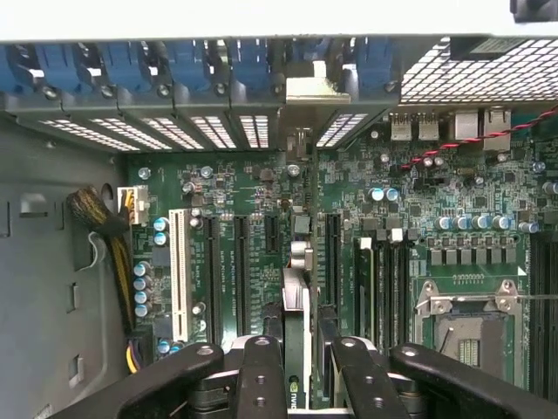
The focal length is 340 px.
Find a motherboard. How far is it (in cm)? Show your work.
Location: (419, 249)
Edges: (135, 279), (542, 245)
Size in the image = √((542 - 135)² + (279 - 245)²) = 408 px
True size ≈ 27.7 cm
Distance = focal length × true size / size in the image = 340 × 27.7 / 408 = 23.1 cm
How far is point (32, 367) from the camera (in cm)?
14.5
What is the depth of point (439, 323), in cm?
23.4
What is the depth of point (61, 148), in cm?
16.6
